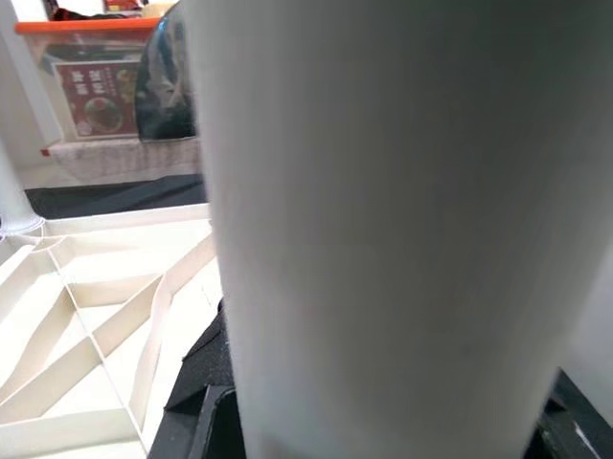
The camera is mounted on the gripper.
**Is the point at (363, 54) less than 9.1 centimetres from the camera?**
Yes

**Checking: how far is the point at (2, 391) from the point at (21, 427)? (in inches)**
1.8 inches

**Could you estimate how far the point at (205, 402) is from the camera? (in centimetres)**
I'd say 6.3 centimetres.

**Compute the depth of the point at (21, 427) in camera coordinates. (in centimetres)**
It's about 28.1 centimetres away.

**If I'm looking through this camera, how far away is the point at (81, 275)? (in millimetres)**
Looks like 440 millimetres.

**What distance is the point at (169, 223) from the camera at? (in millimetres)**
About 507 millimetres from the camera.

